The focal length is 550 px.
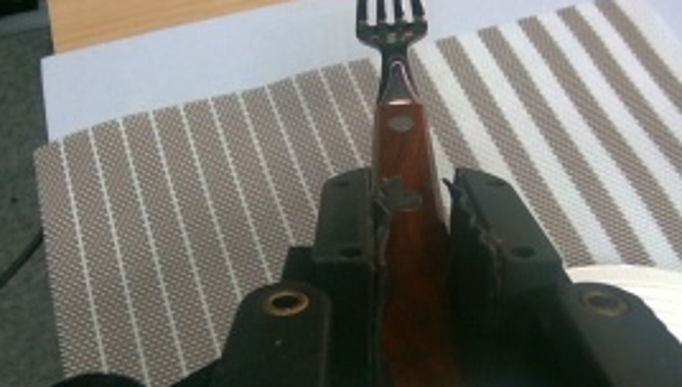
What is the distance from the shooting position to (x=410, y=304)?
9.4 centimetres

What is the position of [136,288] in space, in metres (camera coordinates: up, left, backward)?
(-0.035, 0.075, -0.205)

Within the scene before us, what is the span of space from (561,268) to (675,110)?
0.216m

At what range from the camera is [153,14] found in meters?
0.296

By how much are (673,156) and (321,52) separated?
0.537 ft

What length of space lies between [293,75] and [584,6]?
0.153 m

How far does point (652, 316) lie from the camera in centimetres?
6.8

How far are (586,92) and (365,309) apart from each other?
213 millimetres

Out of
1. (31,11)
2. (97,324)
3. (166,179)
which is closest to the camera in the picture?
(97,324)

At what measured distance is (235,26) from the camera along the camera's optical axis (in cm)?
26.5

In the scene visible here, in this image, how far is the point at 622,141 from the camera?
0.239 m

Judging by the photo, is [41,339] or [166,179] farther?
[41,339]

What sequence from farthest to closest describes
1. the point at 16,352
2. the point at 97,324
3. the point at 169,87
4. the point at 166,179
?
the point at 16,352, the point at 169,87, the point at 166,179, the point at 97,324

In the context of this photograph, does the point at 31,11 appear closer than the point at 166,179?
No

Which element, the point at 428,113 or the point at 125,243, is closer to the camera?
the point at 125,243

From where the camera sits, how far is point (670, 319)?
17.1cm

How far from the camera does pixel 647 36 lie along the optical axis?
0.880 feet

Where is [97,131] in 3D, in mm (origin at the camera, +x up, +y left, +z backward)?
(26, 102, -234)

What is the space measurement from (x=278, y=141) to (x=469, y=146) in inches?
3.22

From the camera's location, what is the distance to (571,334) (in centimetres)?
6.6

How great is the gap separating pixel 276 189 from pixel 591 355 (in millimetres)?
173

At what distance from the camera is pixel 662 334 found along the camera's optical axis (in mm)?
65

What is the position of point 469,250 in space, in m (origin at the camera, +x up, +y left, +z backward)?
(-0.009, -0.021, -0.088)
